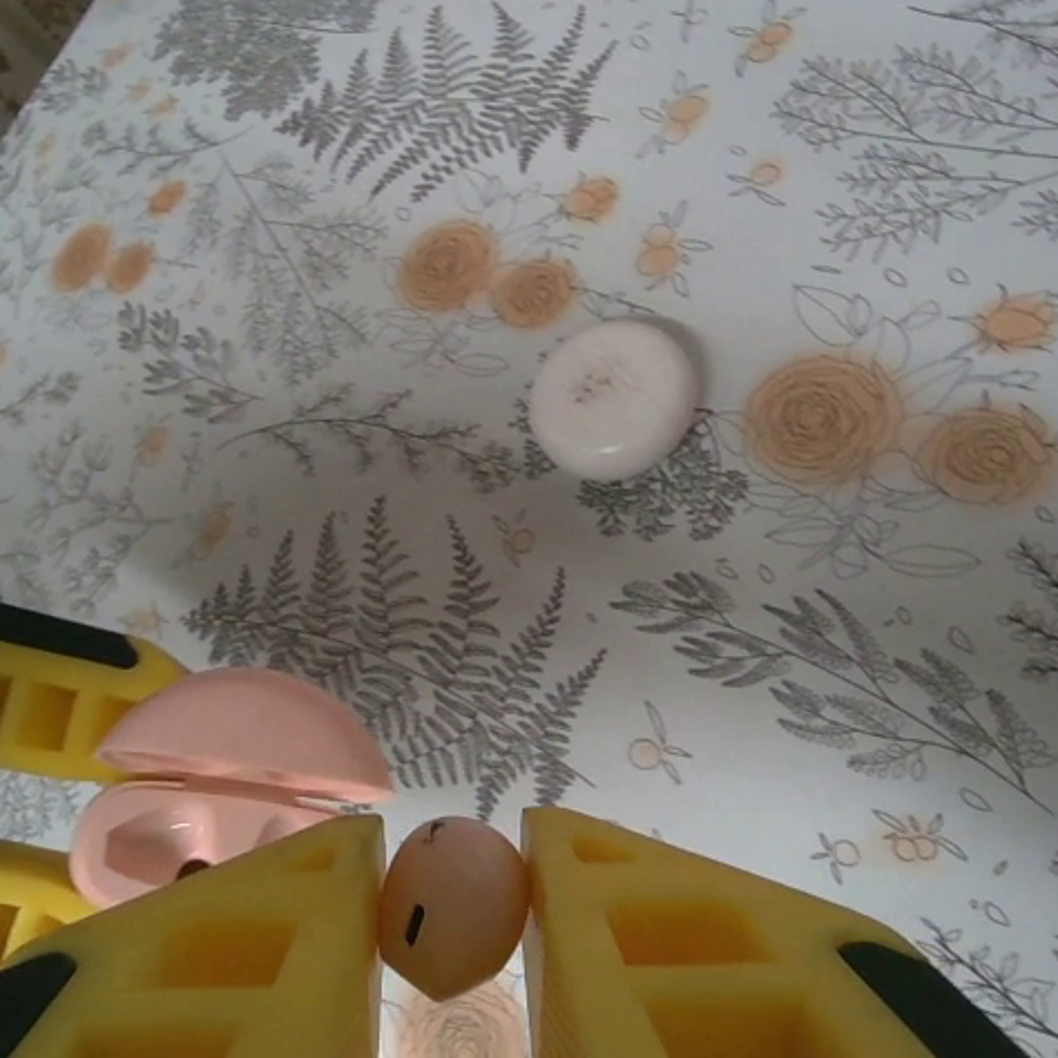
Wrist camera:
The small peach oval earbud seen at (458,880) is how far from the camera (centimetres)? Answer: 8.0 centimetres
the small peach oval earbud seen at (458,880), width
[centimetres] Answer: 1.4 centimetres
